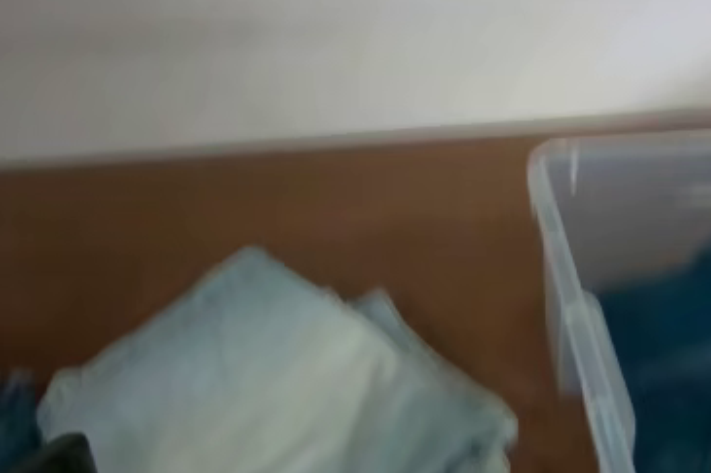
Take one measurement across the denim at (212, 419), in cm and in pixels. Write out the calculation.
True span: about 28.6 cm
Edge pixels: (39, 419), (513, 419)
Span in pixels = 513 - 39 = 474 px
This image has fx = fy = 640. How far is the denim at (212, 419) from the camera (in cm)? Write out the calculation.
Distance = focal length * true span / span in pixels = 640 * 28.6 / 474 = 38.6 cm
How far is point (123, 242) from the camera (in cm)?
56.2
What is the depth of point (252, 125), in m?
0.656
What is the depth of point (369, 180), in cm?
60.6
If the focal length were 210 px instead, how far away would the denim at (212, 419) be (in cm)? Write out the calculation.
Distance = focal length * true span / span in pixels = 210 * 28.6 / 474 = 12.7 cm
